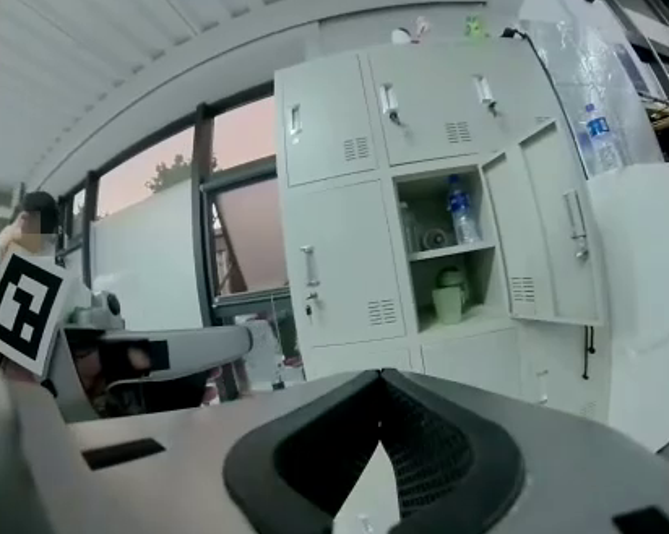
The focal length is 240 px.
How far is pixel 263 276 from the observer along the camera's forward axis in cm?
154.6

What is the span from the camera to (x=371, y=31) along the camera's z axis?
1064mm

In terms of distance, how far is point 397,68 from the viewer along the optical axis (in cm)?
59.9

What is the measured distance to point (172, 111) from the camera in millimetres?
1617

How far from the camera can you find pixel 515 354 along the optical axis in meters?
0.520

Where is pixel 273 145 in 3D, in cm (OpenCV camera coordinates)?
(-42.4, -79.6, 152.9)

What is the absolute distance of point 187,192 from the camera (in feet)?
5.474

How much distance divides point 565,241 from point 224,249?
1730 millimetres

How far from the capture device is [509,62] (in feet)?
1.656

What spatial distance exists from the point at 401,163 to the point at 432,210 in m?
0.393

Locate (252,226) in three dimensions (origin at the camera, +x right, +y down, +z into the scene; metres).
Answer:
(-0.529, -0.254, 1.562)

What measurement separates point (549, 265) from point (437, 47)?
2.428 feet

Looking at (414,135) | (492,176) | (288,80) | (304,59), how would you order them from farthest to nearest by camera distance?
(304,59) → (288,80) → (414,135) → (492,176)

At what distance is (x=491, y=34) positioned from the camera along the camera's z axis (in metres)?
0.542

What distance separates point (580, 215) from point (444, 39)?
27.95 inches

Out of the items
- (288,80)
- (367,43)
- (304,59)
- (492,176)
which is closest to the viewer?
(492,176)

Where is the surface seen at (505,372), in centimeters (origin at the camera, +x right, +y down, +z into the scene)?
(43.9, 29.1, 52.7)

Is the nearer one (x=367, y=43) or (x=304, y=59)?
(x=367, y=43)

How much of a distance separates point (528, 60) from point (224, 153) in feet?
5.997

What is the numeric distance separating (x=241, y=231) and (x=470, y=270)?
136.7 cm

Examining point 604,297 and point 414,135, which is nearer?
point 604,297

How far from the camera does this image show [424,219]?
3.055 feet

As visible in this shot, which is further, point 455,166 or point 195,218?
point 195,218
